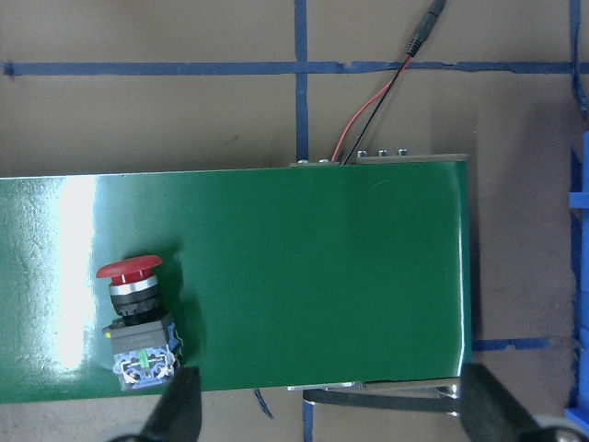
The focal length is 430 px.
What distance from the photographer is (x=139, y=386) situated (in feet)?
0.903

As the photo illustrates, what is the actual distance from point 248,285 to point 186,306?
0.146 ft

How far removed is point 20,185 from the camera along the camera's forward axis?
279 millimetres

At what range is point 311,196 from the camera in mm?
290

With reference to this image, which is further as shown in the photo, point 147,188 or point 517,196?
point 517,196

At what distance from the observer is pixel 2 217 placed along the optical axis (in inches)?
11.01

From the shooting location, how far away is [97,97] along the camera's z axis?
345 millimetres

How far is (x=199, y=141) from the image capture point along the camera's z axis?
352 mm

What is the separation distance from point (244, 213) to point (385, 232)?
0.320 feet

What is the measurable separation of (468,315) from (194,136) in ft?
0.827

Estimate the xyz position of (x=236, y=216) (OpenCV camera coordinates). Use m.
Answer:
(-0.043, -0.001, 0.289)

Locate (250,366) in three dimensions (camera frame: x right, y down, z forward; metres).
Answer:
(-0.034, 0.102, 0.293)

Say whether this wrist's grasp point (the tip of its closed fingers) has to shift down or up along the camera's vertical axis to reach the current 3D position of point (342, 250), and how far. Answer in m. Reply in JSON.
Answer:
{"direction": "up", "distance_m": 0.038}

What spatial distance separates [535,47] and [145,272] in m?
0.363

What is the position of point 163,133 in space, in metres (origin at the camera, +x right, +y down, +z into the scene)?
(-0.112, -0.069, 0.350)

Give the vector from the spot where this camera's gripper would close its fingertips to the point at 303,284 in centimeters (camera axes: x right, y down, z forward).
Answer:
(-0.9, -1.5, 13.3)

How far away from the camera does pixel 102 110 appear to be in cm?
34.6

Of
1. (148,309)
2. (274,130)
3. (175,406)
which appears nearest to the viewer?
(175,406)

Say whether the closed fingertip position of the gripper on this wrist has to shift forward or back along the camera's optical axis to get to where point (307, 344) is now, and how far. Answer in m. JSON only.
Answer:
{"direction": "forward", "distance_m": 0.135}

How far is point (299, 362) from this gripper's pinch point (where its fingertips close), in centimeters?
14.1

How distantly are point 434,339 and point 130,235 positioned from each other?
0.221 m

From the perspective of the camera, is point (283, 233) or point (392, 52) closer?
point (283, 233)

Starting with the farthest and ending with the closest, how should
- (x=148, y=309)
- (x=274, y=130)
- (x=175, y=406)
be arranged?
1. (x=274, y=130)
2. (x=148, y=309)
3. (x=175, y=406)

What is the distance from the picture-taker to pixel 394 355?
11.70 inches

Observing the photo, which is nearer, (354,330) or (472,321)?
(354,330)

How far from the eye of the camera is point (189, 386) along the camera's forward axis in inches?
5.18

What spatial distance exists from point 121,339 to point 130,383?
0.030 m
